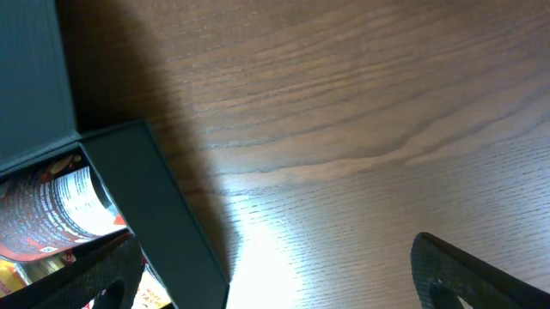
- The box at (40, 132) sideways from the fingers: how far?
(a) 0.137m to the left
(b) 0.137m to the right
- a
- In the tool frame, what is the left/right and up/down move toward the dark lid?
(a) 0.142m to the left, 0.026m up
(b) 0.142m to the left, 0.026m down
(c) 0.142m to the right, 0.026m up
(d) 0.142m to the right, 0.026m down
- a
- Compute the distance along the gripper's forward axis from the finger tips to the dark lid.
(a) 0.041m
(b) 0.089m
(c) 0.193m
- b
- In gripper-forward terms, how far away is the box from the tips?
(a) 0.164m
(b) 0.080m
- b
